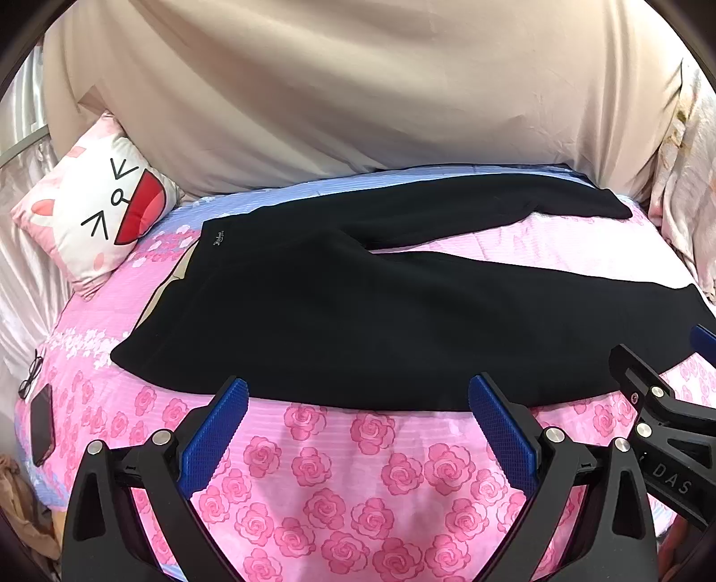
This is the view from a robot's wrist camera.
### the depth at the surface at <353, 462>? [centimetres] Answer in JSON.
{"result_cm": 18.0}

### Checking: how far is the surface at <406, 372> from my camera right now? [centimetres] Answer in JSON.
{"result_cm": 21.8}

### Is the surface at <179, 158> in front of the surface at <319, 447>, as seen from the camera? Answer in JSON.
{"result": false}

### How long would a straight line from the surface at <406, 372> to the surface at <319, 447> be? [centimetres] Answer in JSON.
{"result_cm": 9.1}

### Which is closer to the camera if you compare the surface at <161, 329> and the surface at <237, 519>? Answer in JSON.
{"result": "surface at <237, 519>"}

